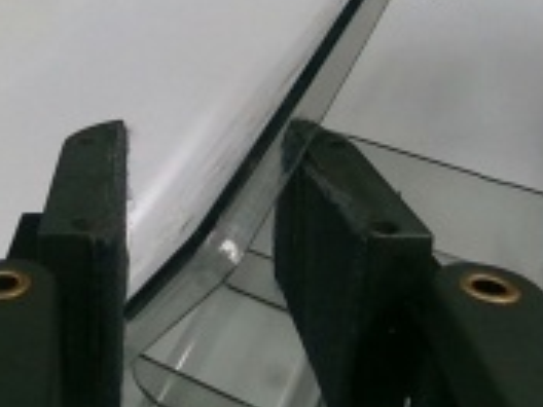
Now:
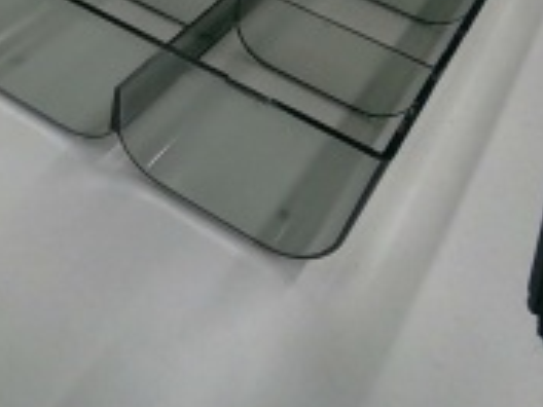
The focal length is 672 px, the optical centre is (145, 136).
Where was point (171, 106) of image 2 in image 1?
out of view
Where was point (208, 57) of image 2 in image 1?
out of view
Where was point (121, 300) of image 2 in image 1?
out of view
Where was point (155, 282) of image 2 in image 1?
out of view
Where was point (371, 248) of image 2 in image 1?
out of view
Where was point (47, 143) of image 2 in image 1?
out of view
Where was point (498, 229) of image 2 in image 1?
out of view
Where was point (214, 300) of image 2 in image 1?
out of view
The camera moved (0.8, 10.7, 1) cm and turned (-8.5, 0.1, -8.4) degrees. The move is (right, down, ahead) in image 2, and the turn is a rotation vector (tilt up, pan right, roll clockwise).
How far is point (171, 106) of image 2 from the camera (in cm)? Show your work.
In image 1: out of view, so can't triangulate
Estimated depth ≈ 15.1 cm
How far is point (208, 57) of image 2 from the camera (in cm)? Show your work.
In image 1: out of view, so can't triangulate
Estimated depth ≈ 20.4 cm
